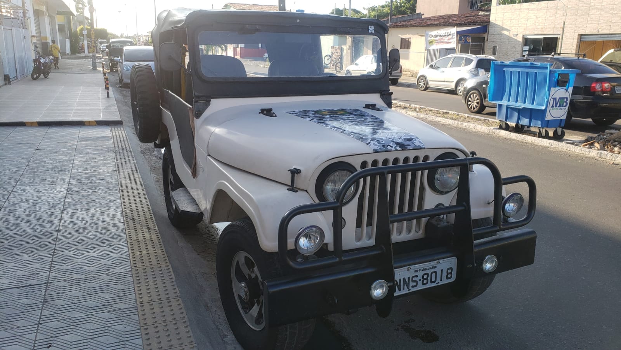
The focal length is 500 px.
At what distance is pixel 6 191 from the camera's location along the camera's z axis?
5.96 meters

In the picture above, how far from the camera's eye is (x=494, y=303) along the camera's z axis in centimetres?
380

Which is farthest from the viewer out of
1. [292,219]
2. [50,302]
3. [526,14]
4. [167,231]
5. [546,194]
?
[526,14]

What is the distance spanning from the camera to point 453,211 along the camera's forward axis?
2676mm

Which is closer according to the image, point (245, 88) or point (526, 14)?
point (245, 88)

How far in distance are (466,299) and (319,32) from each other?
2.45m

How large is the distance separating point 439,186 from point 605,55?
48.7 ft

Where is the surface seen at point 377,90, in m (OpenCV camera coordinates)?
(0.60, -0.75, 4.46)

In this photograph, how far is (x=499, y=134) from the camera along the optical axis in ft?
35.0

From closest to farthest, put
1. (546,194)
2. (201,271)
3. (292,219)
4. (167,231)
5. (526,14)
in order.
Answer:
(292,219), (201,271), (167,231), (546,194), (526,14)

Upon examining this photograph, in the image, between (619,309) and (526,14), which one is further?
(526,14)

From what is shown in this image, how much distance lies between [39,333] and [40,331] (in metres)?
0.02

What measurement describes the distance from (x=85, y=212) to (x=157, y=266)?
1731 mm

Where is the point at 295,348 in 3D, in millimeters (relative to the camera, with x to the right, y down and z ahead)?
(-85, 978, 2811)

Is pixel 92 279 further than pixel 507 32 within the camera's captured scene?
No

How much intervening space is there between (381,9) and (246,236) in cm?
6910

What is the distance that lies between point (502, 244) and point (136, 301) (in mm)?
2517

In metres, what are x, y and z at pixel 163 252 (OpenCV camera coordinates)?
(-1.31, 0.70, 4.45)

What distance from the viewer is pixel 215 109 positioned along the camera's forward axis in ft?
12.5

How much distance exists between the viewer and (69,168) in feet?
23.6

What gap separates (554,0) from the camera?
2397cm

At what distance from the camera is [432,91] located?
838 inches

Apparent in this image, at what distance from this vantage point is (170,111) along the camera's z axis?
4770mm
